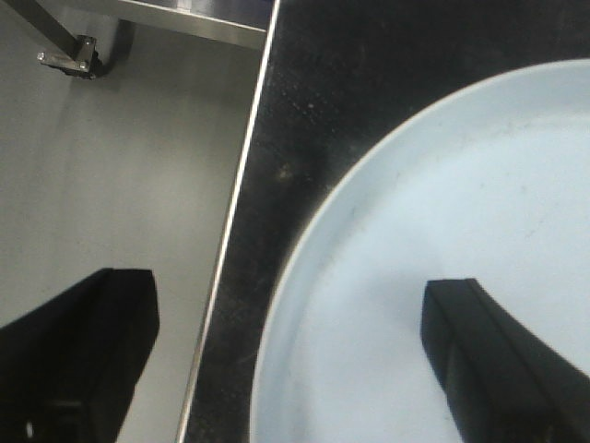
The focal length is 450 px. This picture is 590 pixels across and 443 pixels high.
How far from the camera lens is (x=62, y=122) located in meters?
0.94

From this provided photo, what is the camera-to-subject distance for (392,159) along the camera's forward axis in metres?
0.13

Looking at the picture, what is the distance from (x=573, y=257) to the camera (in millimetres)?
134

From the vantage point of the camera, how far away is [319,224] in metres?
0.12

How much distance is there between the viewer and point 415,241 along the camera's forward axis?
5.27 inches

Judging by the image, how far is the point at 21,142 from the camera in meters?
0.93

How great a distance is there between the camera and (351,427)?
0.417 ft

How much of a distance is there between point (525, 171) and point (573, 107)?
0.93 inches

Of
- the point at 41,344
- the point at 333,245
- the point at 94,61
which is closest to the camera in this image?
the point at 41,344

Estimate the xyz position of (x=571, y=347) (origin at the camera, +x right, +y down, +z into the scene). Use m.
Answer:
(0.081, 0.042, 0.131)

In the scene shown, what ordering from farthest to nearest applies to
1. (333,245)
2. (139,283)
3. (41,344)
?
(333,245), (139,283), (41,344)

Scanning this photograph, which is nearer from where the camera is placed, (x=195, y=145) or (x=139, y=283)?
(x=139, y=283)

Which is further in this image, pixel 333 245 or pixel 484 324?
pixel 333 245

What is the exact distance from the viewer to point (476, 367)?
87 millimetres

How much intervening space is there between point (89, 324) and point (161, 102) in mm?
903

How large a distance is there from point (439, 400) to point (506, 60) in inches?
4.04

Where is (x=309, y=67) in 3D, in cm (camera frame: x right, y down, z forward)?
(0.8, -4.1, 14.3)

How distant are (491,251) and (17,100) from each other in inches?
40.30

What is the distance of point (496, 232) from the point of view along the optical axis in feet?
0.44

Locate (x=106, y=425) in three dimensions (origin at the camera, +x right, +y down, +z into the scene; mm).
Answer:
(-32, 42, 86)

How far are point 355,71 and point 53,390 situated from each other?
0.374 feet

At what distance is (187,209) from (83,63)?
32.9 cm

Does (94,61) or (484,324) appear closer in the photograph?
(484,324)
